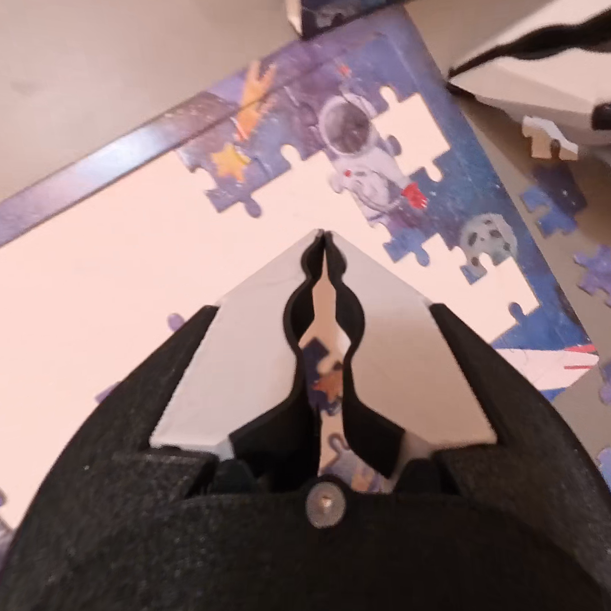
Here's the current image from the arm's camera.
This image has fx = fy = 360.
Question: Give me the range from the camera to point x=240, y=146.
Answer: 15.3 cm

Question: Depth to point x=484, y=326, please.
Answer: 17.8 cm

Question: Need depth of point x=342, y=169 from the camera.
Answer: 16.0 cm

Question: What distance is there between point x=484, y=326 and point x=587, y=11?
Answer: 13.5 cm

